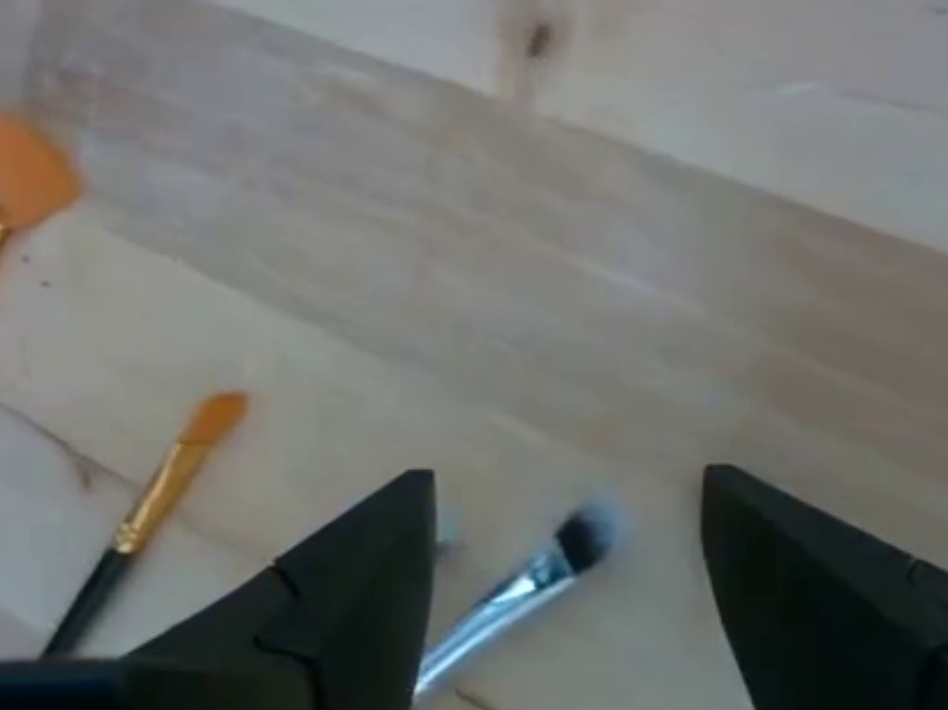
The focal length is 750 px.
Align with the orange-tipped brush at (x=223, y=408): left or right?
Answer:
Left
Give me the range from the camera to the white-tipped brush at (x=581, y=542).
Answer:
About 11.9 centimetres
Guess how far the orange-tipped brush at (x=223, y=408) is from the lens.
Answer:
About 13.6 centimetres
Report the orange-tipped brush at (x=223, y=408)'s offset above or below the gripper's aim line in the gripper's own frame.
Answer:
0.3 centimetres up
